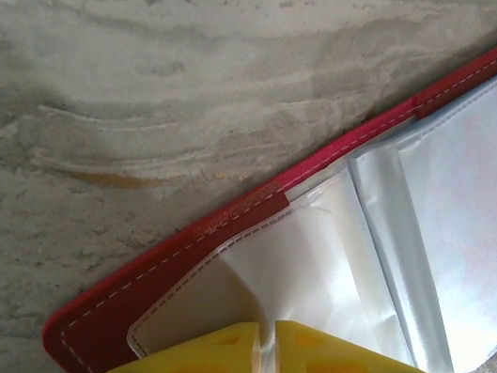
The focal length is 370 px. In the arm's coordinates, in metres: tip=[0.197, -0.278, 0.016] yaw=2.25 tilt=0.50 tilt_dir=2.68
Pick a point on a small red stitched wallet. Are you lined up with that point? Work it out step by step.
Small red stitched wallet: at (321, 248)
Where the gripper would land: (256, 330)
Error right in the picture ≈ 0.016 m
Error up in the picture ≈ 0.022 m
Picture right, in the arm's axes = (cos(yaw), sin(yaw)) = (cos(2.25), sin(2.25)) = (-0.628, 0.778)
Picture up, in the arm's axes = (-sin(yaw), cos(yaw)) = (-0.778, -0.628)
Move = error right · picture right + error up · picture up = 0.016 · (-0.628, 0.778) + 0.022 · (-0.778, -0.628) = (-0.027, -0.001) m
New position = tip + move = (0.197, -0.278) + (-0.027, -0.001) = (0.170, -0.279) m
Distance to move = √((-0.027)² + (-0.001)²) = 0.027 m
Lined up (within 0.02 m)? 0.027 ≥ 0.02, so no
